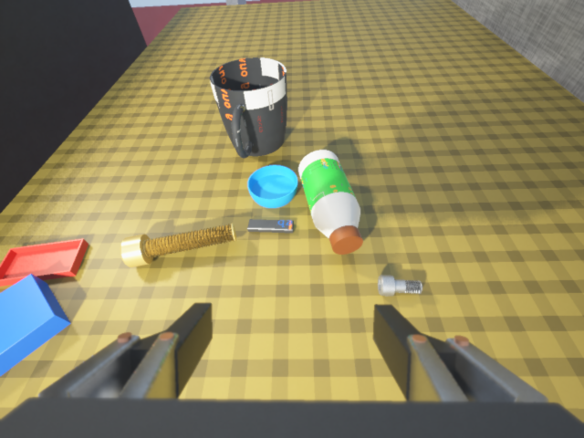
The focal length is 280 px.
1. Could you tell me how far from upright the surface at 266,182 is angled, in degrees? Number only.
90
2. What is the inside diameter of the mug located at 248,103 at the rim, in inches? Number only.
3.6
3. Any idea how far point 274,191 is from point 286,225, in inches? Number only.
2.3
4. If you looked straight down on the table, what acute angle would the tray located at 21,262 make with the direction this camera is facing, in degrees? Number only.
85
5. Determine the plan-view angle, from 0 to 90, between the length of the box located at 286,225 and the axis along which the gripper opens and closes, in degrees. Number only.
4
